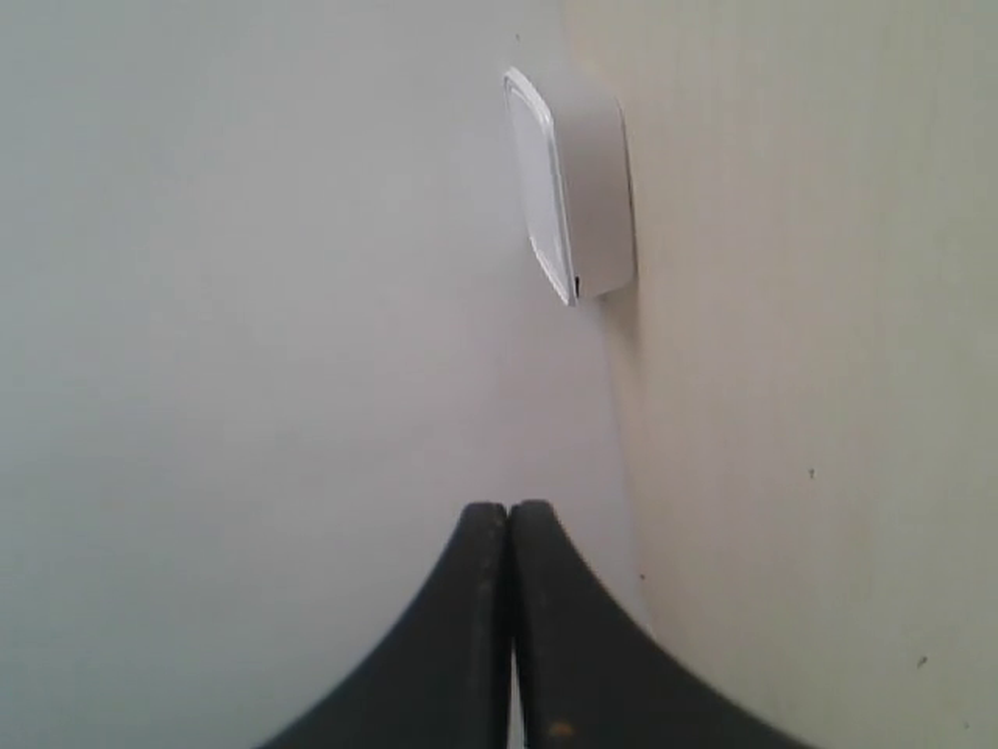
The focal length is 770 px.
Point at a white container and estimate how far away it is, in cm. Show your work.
Location: (573, 188)
Endpoints: (557, 73), (597, 296)
Size in pixels = sqrt((597 - 557)**2 + (296 - 73)**2) = 227 px
Actual size ~ 18.5 cm
Depth = focal length * actual size / size in pixels = 770 * 18.5 / 227 = 62.8 cm
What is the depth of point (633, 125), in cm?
56.3
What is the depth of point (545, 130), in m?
0.575
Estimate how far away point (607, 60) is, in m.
0.577
